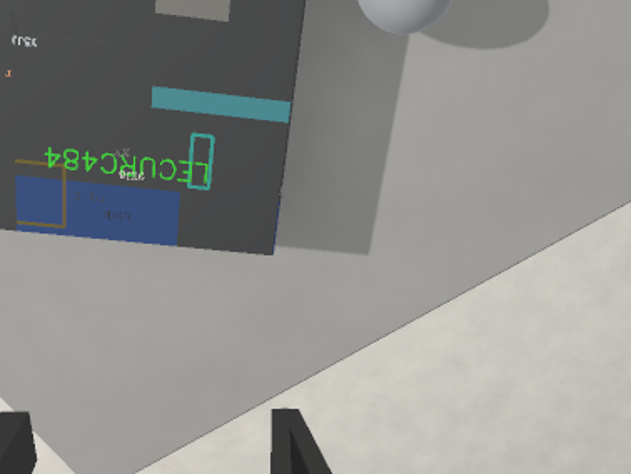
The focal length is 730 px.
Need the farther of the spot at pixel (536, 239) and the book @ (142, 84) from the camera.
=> The spot at pixel (536, 239).
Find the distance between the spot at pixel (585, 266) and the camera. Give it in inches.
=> ~52.9 in.
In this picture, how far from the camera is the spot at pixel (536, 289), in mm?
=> ~1355 mm.
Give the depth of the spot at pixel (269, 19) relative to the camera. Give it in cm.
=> ~30.0 cm.
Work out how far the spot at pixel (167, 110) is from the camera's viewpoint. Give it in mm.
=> ~311 mm.
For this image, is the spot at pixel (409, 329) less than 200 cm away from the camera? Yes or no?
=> Yes.
